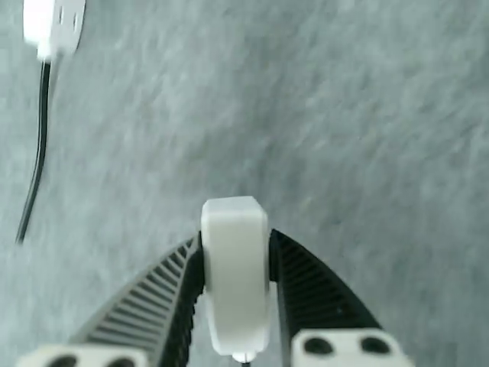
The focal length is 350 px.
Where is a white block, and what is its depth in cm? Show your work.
Pixel: (234, 287)
Opposite edges: (204, 279), (269, 278)
Size in the image = sqrt((269 - 204)^2 + (279 - 278)^2) = 65 px
Actual size ≈ 2.2 cm
Depth = focal length * actual size / size in the image = 350 * 2.2 / 65 = 11.8 cm
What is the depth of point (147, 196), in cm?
18.4
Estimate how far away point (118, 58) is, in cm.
17.3
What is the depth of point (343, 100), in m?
0.145
